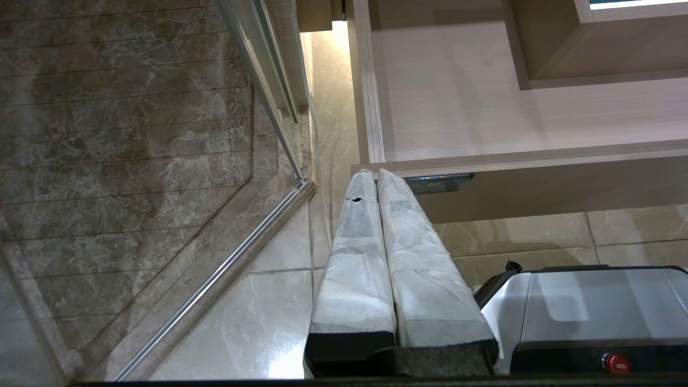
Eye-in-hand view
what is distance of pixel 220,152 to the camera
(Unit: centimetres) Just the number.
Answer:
72.8
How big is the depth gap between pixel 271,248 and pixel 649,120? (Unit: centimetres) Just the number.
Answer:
19.7
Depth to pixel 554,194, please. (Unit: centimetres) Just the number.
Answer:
36.6
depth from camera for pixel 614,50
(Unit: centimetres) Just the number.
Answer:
45.9
